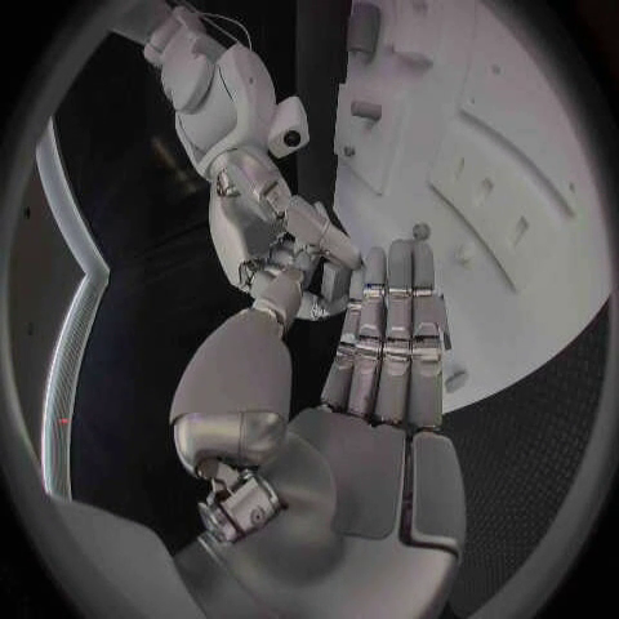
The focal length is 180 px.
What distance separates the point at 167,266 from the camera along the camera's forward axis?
1.04 metres

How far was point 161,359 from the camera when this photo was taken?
2.249 ft

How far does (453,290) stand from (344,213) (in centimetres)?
24.6

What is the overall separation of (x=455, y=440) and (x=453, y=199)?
22.0 centimetres

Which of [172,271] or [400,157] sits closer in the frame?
[400,157]

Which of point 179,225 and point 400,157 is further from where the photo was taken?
point 179,225

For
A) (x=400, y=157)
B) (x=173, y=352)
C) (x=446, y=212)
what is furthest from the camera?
(x=173, y=352)

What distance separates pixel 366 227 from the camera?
0.880 feet

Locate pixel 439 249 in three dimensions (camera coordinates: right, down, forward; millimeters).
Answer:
(128, -50, 148)

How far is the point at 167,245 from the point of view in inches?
46.10

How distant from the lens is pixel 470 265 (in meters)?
0.12

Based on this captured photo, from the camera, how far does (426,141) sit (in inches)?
4.69

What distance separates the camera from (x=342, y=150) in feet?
0.81

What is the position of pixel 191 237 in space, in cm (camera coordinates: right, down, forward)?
(-100.4, -47.8, 120.0)

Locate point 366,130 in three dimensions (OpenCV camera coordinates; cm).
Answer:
(7.1, -18.9, 17.9)

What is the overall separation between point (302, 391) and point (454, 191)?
667 millimetres

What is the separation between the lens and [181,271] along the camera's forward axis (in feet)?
3.30

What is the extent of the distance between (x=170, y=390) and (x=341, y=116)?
0.97m

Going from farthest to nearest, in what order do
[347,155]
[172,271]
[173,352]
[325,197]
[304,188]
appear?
[172,271] → [173,352] → [304,188] → [325,197] → [347,155]

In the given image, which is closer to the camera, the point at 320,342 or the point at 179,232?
the point at 320,342

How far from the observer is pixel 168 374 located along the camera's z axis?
2.128ft

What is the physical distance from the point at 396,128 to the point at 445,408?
27.1 cm

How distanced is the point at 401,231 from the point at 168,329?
1.09 metres
